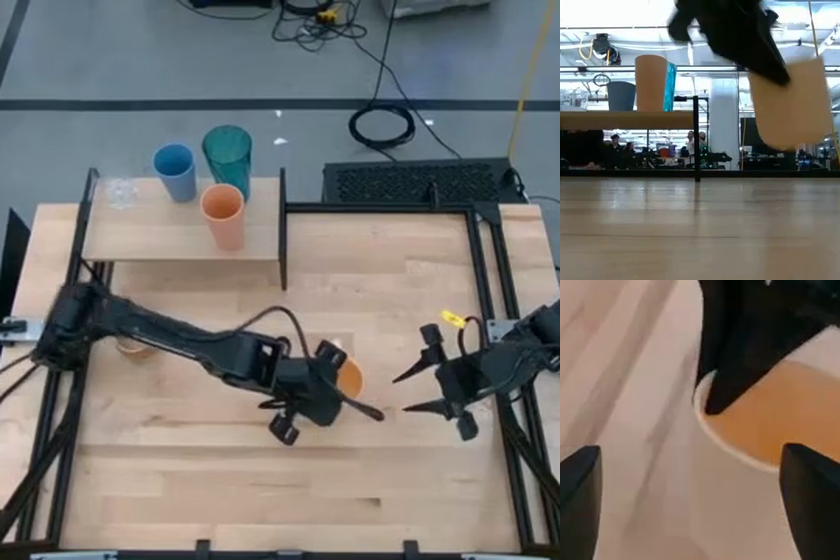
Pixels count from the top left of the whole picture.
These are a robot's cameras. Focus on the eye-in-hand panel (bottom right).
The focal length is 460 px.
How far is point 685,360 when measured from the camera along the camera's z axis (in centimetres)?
41.6

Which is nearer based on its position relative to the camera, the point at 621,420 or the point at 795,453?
the point at 795,453

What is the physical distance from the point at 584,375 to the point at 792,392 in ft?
0.627

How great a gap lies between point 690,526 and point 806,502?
241 millimetres

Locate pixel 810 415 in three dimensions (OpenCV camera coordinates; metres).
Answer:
(0.057, -0.003, 0.252)

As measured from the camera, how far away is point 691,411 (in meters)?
0.385

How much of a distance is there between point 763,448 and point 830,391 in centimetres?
4.8

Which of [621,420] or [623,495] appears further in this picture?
[621,420]

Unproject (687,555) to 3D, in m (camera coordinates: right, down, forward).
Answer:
(-0.010, 0.090, 0.317)

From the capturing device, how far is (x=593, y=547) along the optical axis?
95 mm

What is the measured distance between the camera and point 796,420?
0.256 m

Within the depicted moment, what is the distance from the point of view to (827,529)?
88 millimetres

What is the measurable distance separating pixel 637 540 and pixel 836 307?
196 mm

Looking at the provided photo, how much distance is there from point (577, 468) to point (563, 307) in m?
0.357

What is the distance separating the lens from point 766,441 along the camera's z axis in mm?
263

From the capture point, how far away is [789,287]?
197 mm

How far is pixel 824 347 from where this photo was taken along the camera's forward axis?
1.562 ft

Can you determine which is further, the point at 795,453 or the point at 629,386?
the point at 629,386

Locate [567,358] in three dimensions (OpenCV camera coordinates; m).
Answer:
(-0.113, -0.052, 0.380)

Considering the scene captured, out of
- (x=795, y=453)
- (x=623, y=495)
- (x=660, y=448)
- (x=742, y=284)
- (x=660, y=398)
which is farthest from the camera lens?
(x=660, y=398)

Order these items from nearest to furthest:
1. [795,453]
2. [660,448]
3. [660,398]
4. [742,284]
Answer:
[795,453] → [742,284] → [660,448] → [660,398]

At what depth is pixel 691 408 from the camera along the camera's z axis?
1.266 feet

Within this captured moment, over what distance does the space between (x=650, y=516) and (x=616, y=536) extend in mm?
28
